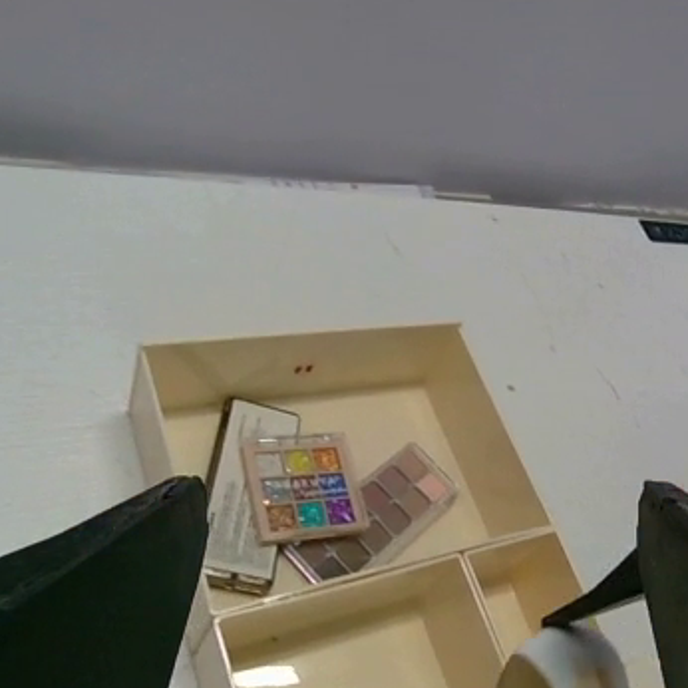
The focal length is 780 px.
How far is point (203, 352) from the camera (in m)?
0.474
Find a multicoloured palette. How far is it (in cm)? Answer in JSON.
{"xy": [299, 480], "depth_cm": 50.0}
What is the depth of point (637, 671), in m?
0.550
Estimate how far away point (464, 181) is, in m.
0.792
